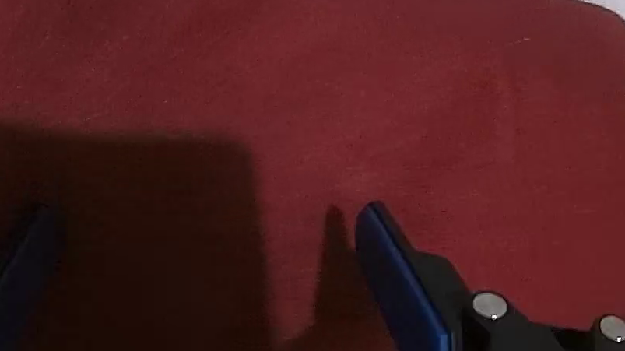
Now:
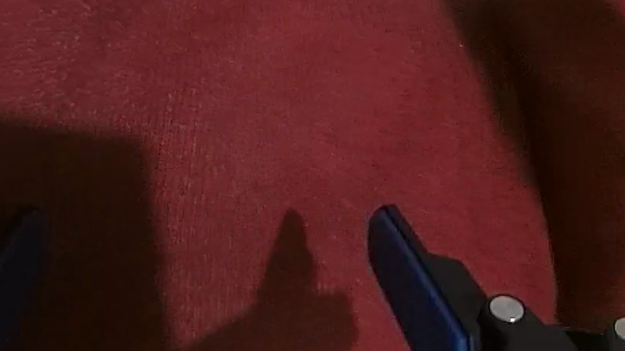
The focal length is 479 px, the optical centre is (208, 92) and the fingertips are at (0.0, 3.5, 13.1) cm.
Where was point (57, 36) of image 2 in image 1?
[29, 37]
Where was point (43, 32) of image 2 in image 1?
[12, 33]
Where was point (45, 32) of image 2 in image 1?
[15, 33]
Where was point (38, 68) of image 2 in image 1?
[7, 71]
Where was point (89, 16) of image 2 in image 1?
[67, 15]
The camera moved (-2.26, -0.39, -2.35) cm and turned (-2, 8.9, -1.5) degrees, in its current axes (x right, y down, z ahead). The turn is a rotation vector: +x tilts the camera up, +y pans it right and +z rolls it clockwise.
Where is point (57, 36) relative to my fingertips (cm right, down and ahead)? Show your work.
Same point in image 1: (29, 37)
Lens distortion: small
Corrected for the turn = (29, 37) rotated by (2, -8.9, 1.5) degrees = (-61, 9)
Disparity in x = -61 − 57 = -118 px
Pixels from centre = -61 − 208 = -269 px
Depth = (focal length × move right − pixels from centre × move ahead) ÷ disparity = (479 × (-2.26) − (-269) × (-2.35)) ÷ (-118) = (-1082.54 − 632.15) ÷ (-118) = -1714.69 ÷ (-118) = 14.5 cm
Right of the camera ≈ -4.8 cm
Down from the camera ≈ -1.8 cm
From the fingertips = (right, down, depth) − fingertips = (-4.8, -1.8, 14.5) − (0.0, 3.5, 13.1) = (-4.8, -5.3, 1.4) cm
Would closing now pinch that exact spot? no
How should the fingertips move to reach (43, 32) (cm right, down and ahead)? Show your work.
Same point in image 1: (12, 33)
Lens distortion: large, but it has little effect on this depth
Corrected for the turn = (12, 33) rotated by (2, -8.9, 1.5) degrees = (-81, 4)
Disparity in x = -81 − 43 = -124 px
Pixels from centre = -81 − 208 = -289 px
Depth = (focal length × move right − pixels from centre × move ahead) ÷ disparity = (479 × (-2.26) − (-289) × (-2.35)) ÷ (-124) = (-1082.54 − 679.15) ÷ (-124) = -1761.69 ÷ (-124) = 14.2 cm
Right of the camera ≈ -5.2 cm
Down from the camera ≈ -1.9 cm
From the fingertips = (right, down, depth) − fingertips = (-5.2, -1.9, 14.2) − (0.0, 3.5, 13.1) = (-5.2, -5.4, 1.1) cm
Would closing now pinch that exact spot? no
